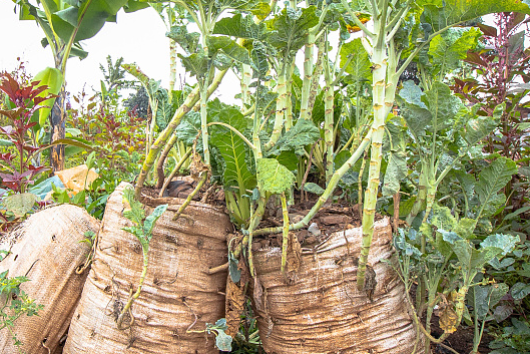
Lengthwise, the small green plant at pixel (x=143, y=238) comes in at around 35 centimetres.
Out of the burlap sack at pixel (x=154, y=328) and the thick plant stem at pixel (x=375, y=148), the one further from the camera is the burlap sack.
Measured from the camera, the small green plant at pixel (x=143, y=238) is 126 centimetres away.
